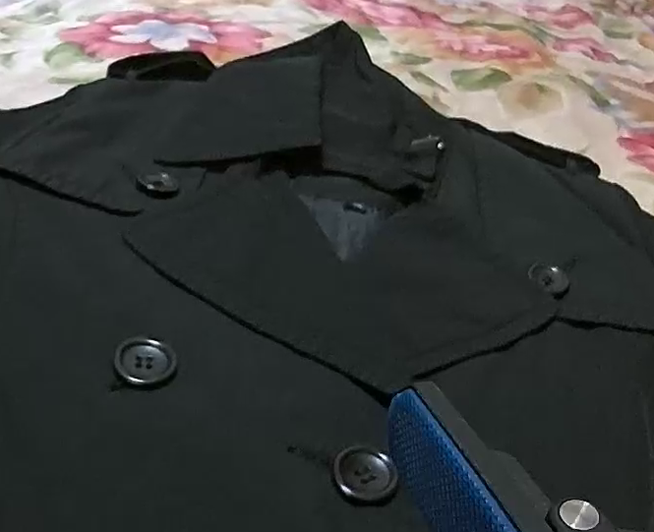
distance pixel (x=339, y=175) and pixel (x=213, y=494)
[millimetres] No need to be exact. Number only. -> 223
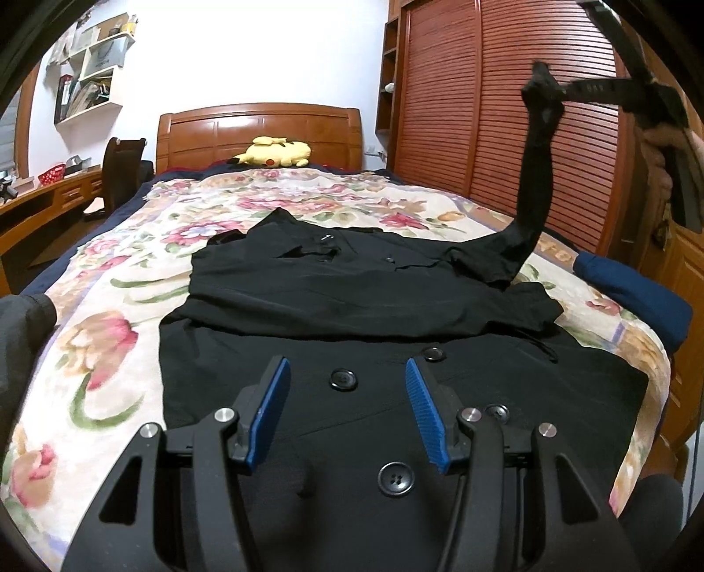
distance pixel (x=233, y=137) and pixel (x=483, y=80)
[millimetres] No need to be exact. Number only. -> 1523
